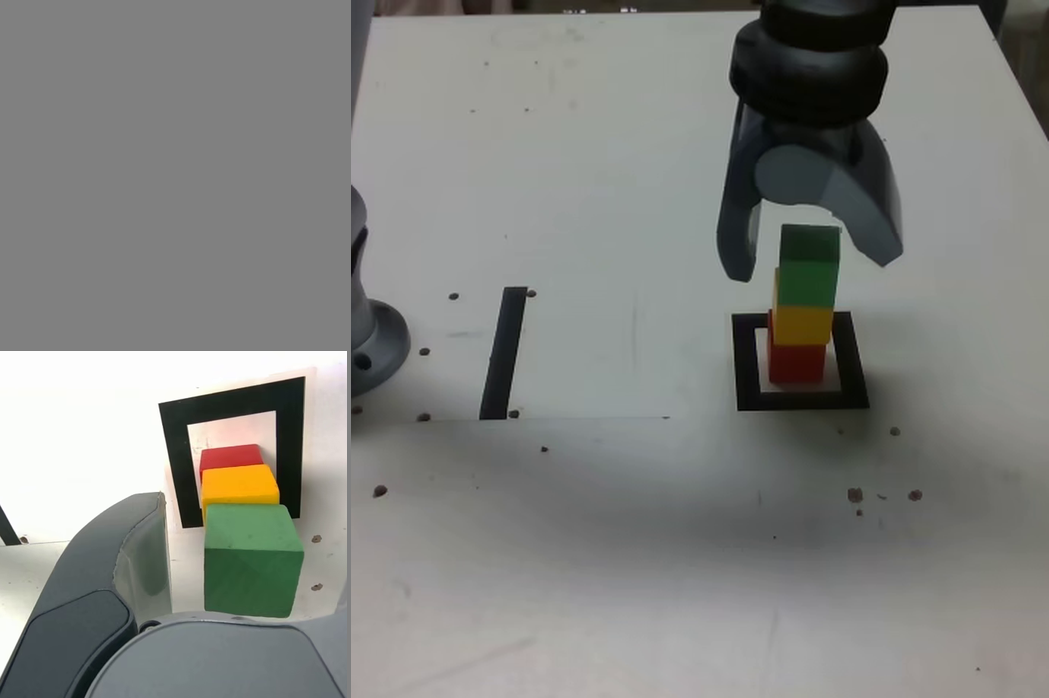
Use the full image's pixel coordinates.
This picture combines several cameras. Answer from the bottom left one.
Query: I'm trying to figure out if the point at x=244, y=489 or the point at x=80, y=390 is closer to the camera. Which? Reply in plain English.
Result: The nearer one is the point at x=244, y=489.
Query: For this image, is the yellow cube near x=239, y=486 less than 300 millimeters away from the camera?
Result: yes
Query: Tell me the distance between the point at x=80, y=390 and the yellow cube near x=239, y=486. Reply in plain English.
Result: Close to 138 millimeters.
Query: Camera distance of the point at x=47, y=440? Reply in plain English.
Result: Somewhere near 234 millimeters.
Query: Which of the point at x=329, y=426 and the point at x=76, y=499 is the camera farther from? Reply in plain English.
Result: The point at x=76, y=499 is farther.
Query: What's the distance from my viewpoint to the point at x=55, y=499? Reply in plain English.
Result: It's about 264 millimeters away.
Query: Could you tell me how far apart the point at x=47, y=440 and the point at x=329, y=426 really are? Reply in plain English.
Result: roughly 211 millimeters
